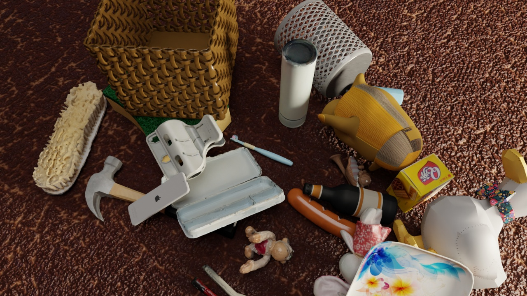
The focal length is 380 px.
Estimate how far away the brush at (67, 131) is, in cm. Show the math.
Edges: (95, 83), (45, 191)
Actual span across the view ~ 27.1 cm
Span in pixels = sqrt((95 - 45)**2 + (191 - 83)**2) = 119 px
Depth = focal length * actual span / span in pixels = 380 * 27.1 / 119 = 86.5 cm
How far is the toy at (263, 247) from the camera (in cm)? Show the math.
Edges: (244, 251), (293, 251)
Actual span across the view ~ 9.4 cm
Span in pixels = 293 - 244 = 49 px
Depth = focal length * actual span / span in pixels = 380 * 9.4 / 49 = 72.9 cm
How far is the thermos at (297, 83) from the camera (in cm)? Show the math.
Edges: (300, 39), (295, 127)
Actual span across the view ~ 18.6 cm
Span in pixels = sqrt((300 - 295)**2 + (127 - 39)**2) = 88 px
Depth = focal length * actual span / span in pixels = 380 * 18.6 / 88 = 80.3 cm
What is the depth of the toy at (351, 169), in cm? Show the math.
Edges: (339, 154), (364, 187)
Actual span across the view ~ 8.8 cm
Span in pixels = sqrt((364 - 339)**2 + (187 - 154)**2) = 41 px
Depth = focal length * actual span / span in pixels = 380 * 8.8 / 41 = 81.6 cm
